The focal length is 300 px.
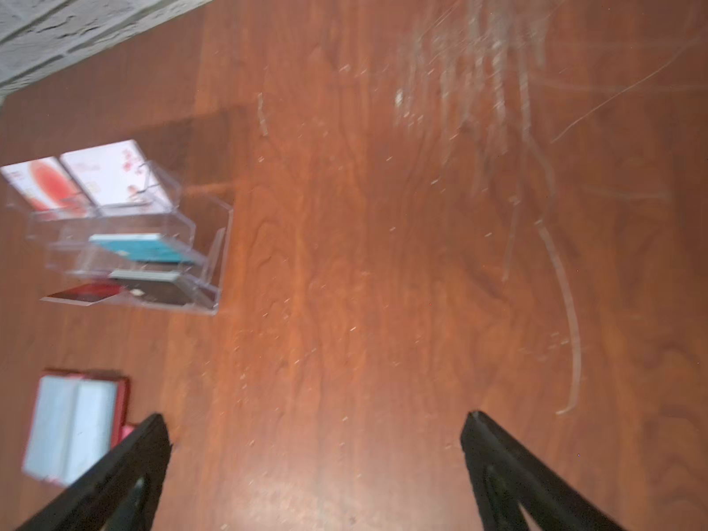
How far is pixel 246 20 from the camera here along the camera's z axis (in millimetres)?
342

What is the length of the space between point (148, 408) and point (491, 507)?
0.322 m

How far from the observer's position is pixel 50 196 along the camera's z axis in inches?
9.83

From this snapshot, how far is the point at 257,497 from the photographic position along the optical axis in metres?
0.241

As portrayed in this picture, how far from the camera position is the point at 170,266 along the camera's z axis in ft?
0.868

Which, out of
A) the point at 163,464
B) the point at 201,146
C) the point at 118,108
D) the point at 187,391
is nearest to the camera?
the point at 163,464

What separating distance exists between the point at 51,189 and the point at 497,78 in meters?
0.401

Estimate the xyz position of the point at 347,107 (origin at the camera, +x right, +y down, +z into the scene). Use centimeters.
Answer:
(-0.8, -14.1, 28.3)

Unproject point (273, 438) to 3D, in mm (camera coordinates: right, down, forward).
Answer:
(-69, 136, 246)

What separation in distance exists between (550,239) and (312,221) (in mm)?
180

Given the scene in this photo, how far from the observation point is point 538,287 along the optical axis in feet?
0.719

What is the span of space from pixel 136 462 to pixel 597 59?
33.5cm

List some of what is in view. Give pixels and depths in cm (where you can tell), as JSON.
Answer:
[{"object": "red card holder", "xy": [77, 427], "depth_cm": 28.3}, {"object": "clear acrylic tiered rack", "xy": [202, 230]}]

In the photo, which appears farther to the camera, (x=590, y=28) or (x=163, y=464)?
(x=590, y=28)

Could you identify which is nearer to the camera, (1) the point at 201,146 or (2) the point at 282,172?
(2) the point at 282,172

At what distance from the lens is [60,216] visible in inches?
10.49

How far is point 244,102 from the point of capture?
1.049 ft

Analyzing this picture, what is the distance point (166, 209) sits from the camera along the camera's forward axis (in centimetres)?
22.7
